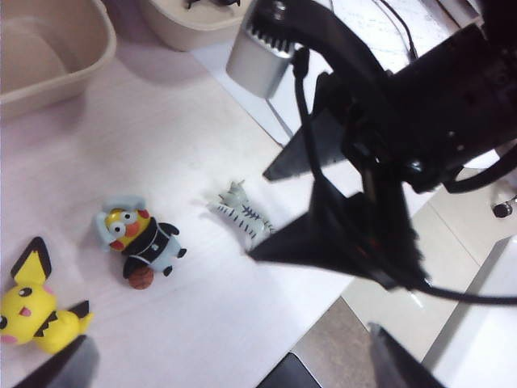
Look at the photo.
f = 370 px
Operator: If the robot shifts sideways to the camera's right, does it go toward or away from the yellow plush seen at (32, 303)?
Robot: Away from.
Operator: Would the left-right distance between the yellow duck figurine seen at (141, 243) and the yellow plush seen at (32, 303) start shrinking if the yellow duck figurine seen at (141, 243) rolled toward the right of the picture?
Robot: No.
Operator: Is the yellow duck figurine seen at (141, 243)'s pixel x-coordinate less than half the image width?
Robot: Yes.
